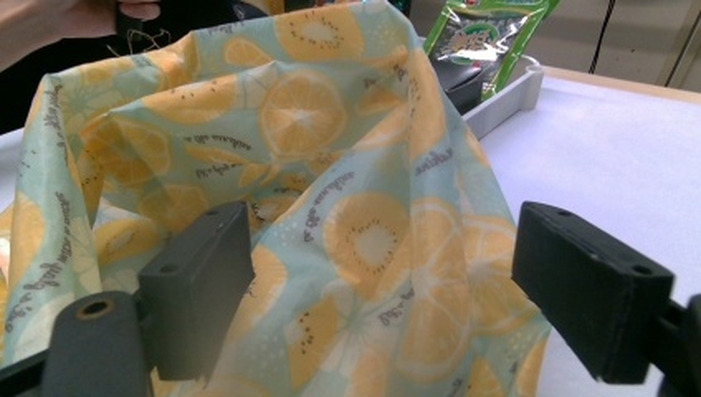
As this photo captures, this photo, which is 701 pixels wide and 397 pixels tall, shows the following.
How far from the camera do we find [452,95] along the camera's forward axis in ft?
0.876

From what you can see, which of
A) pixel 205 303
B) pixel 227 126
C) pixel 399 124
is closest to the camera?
pixel 205 303

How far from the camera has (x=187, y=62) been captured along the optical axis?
21.3 centimetres

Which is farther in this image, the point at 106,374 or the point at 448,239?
the point at 448,239

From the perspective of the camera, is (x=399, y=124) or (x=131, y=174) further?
(x=131, y=174)

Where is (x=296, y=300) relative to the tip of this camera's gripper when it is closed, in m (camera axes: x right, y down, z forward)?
(-0.027, 0.028, 0.009)

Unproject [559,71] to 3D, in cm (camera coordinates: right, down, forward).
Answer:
(26.0, -15.6, 44.2)

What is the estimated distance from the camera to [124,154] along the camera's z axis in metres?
0.192

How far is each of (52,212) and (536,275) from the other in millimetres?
155

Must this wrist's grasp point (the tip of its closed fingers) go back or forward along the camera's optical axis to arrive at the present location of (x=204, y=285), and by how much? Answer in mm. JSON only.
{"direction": "back", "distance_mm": 42}

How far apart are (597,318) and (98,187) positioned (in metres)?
0.220

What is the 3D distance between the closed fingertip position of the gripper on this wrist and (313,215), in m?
0.037

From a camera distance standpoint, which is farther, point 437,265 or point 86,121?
point 86,121

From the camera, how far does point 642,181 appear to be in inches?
9.78

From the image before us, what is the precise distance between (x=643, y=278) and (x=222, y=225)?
0.273ft

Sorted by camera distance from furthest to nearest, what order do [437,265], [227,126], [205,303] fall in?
[227,126], [437,265], [205,303]

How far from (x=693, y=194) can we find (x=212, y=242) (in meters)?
0.298

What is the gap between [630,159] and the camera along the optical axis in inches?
10.53

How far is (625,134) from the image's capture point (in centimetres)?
29.2

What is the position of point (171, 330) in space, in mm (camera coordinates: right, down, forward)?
(-33, 24, 66)

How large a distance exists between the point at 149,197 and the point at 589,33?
4.908 ft

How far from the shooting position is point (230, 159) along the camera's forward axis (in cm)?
20.4

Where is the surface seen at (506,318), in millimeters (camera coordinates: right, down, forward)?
(56, 43, 128)

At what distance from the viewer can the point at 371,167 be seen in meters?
0.147

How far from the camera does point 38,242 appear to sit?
11.7 centimetres

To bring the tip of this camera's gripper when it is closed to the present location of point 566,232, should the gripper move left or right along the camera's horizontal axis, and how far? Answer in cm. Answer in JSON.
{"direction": "right", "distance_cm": 3.8}

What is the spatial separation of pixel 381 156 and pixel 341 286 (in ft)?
0.183
